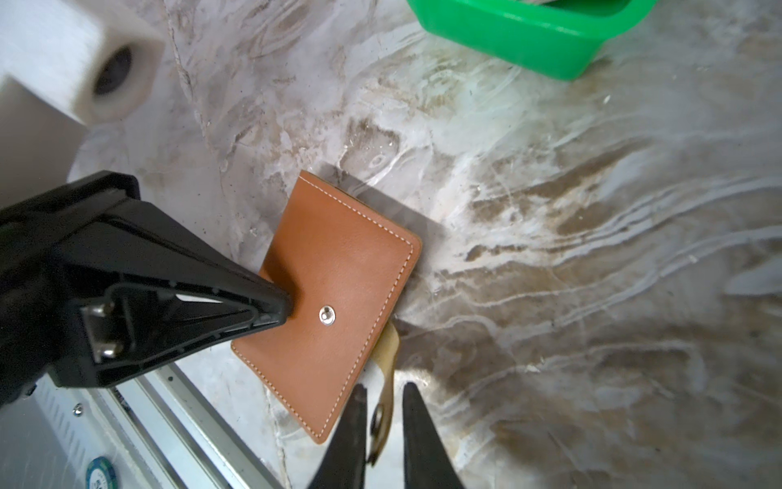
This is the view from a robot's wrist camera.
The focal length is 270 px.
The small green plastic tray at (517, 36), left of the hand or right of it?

right

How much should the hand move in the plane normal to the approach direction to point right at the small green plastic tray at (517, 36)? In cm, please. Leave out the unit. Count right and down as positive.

(4.6, -10.6)

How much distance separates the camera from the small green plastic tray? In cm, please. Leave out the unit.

9.7

